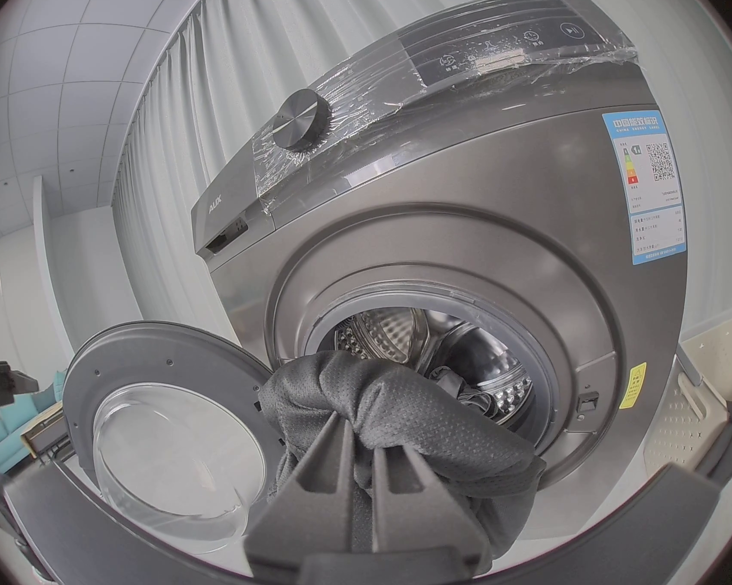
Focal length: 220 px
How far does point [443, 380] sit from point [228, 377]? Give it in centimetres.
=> About 42.7 centimetres apart.
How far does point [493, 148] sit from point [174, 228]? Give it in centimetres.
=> About 187.5 centimetres apart.
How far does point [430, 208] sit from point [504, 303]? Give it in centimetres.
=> About 9.9 centimetres apart.
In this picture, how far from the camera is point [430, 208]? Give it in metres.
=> Close to 0.163 metres.
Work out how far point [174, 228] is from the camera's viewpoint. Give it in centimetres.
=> It's about 124.9 centimetres away.
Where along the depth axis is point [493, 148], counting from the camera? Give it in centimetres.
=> Roughly 12.5 centimetres from the viewpoint.
